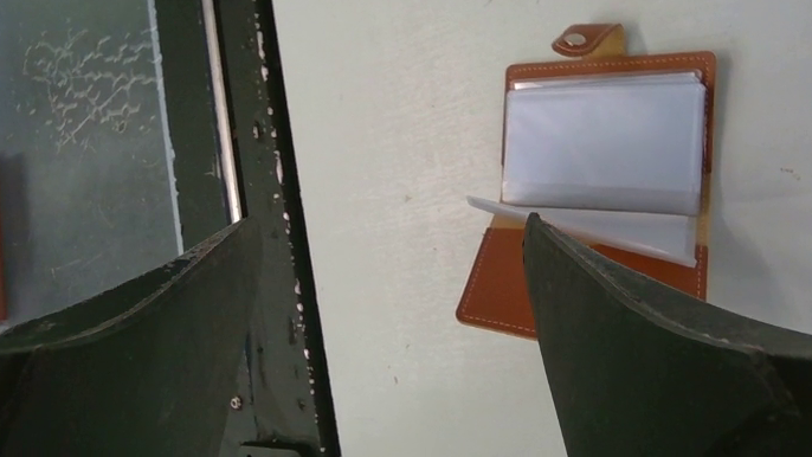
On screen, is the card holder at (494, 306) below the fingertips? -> Yes.
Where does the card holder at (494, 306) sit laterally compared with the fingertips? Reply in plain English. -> The side-to-side move that centers the gripper on the card holder at (494, 306) is 0.048 meters right.
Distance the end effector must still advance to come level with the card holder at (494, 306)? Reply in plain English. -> For the fingertips to be even with the card holder at (494, 306), the arm must advance 0.023 meters.
